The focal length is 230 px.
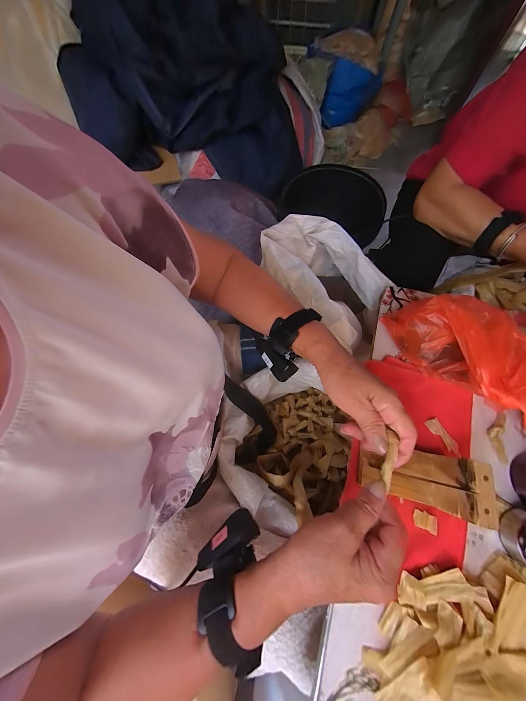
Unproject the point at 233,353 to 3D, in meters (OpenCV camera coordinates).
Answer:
(-0.056, 0.006, 0.433)

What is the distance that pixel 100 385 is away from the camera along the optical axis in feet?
0.51

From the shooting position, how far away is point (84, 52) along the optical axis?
2.458ft

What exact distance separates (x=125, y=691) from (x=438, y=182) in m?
0.74

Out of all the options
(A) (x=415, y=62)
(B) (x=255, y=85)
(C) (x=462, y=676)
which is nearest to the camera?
(C) (x=462, y=676)

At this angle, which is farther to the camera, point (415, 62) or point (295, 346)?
point (415, 62)

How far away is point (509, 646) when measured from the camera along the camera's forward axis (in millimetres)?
230

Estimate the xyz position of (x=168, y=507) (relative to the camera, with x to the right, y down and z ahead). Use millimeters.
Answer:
(-95, 159, 228)

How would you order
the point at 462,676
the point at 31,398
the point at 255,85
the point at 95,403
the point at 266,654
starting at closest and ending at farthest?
1. the point at 31,398
2. the point at 95,403
3. the point at 462,676
4. the point at 266,654
5. the point at 255,85

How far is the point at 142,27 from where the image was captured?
25.55 inches

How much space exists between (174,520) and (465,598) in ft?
1.18

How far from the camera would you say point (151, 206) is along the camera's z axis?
202 mm

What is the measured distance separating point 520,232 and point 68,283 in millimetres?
595

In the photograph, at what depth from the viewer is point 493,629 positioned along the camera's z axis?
0.23 meters

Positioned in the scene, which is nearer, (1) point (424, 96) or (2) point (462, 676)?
(2) point (462, 676)

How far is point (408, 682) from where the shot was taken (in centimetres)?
22.3

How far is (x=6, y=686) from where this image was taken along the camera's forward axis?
0.14 metres

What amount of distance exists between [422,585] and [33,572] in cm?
35.5

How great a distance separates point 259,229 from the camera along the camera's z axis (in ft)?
1.97

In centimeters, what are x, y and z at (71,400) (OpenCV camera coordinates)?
(-12.1, 3.2, 14.2)

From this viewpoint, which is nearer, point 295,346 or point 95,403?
point 95,403

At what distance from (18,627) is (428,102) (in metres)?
2.31

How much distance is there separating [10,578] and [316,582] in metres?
0.20
